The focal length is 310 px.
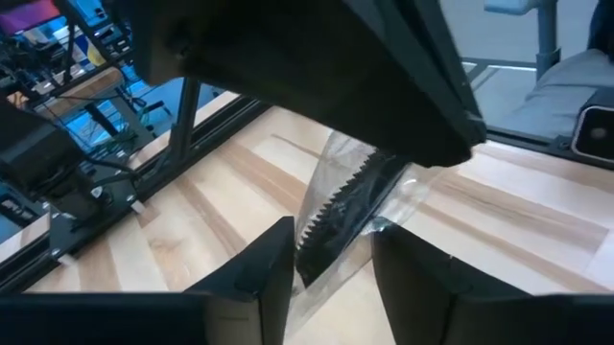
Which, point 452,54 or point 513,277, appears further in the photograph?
point 513,277

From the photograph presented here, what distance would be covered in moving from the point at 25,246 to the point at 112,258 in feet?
0.59

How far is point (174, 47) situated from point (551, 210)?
0.27 meters

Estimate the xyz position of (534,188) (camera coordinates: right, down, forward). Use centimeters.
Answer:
(18.1, 1.0, 24.6)

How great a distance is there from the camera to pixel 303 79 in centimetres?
7.2

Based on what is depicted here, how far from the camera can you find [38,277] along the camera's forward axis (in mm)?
400

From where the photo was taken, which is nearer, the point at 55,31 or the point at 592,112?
the point at 592,112

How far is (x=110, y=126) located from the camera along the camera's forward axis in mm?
2599

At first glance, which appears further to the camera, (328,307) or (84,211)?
(84,211)

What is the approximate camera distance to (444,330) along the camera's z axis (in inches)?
2.41

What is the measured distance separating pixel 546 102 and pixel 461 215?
1.614ft

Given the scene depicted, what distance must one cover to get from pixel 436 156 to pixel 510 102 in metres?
1.84

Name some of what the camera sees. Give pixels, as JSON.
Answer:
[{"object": "clear plastic sachet", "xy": [336, 216]}]

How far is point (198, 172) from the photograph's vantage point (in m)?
0.46

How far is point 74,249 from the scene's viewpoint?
40.5 centimetres

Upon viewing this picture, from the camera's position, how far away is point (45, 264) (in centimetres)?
40.2

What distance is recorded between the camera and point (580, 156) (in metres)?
0.24

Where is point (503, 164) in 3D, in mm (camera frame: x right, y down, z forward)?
(172, -10, 272)
